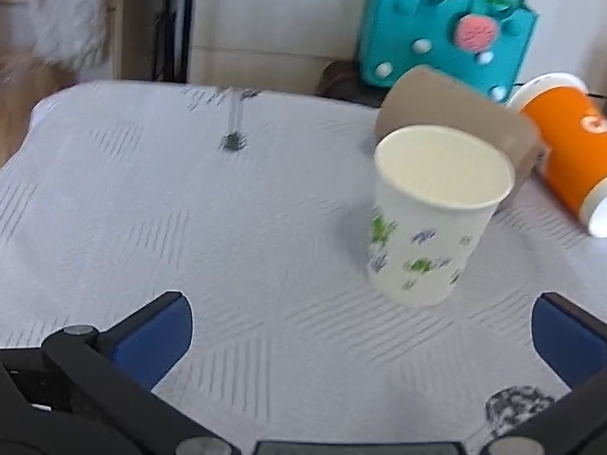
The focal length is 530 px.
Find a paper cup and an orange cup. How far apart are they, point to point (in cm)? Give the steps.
Paper cup: pixel (442, 181), depth: about 25.0 cm
Orange cup: pixel (585, 165), depth: about 37.5 cm
Difference across the image: about 13.1 cm
Depth difference = 37.5 - 25.0 = 12.5 cm
Straight-line distance = sqrt(difference across the image^2 + depth difference^2) = sqrt(13.1^2 + 12.5^2) = 18.1 cm
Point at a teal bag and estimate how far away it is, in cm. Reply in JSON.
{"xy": [419, 7], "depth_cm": 84.1}
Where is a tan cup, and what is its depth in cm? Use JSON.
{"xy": [426, 98], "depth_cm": 36.4}
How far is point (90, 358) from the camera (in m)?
0.081
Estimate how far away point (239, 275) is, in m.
0.274
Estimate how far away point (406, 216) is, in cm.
24.5
